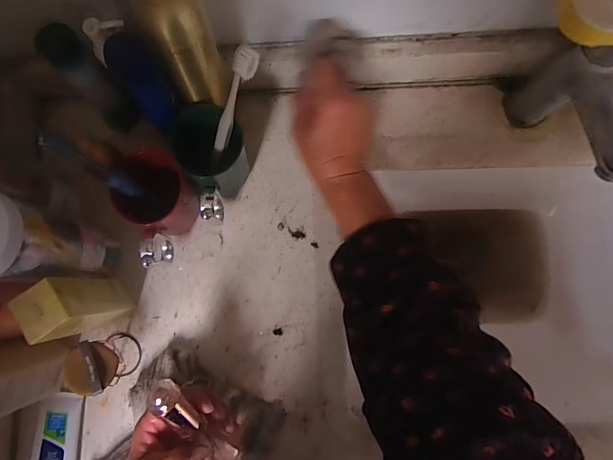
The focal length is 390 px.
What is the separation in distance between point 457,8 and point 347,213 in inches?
8.87

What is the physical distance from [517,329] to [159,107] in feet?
1.897

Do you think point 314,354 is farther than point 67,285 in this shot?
Yes

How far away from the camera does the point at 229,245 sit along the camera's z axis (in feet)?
1.488

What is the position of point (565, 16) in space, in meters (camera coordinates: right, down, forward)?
(0.182, -0.152, 0.313)

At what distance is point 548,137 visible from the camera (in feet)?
1.607

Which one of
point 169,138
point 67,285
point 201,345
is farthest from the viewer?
point 201,345

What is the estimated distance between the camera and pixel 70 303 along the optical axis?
300 mm

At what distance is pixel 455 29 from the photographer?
430 millimetres

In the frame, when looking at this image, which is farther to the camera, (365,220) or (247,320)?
(247,320)

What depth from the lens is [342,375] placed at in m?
0.445

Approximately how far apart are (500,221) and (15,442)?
698mm

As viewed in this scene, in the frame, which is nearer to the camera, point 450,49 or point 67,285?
point 67,285

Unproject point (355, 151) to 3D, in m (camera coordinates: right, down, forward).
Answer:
(0.046, -0.077, 0.400)

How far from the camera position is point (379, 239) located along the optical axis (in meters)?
0.362

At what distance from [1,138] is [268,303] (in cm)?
34.4

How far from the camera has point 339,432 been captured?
1.409ft

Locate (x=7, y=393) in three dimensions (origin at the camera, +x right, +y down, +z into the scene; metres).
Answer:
(-0.266, 0.146, 0.309)

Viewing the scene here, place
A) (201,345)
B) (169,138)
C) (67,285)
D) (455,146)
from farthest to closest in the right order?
(455,146), (201,345), (169,138), (67,285)

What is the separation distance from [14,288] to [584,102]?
537mm

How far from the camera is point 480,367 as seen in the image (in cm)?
28.7

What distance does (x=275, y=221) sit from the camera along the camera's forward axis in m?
0.461

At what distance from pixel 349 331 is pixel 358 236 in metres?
0.088
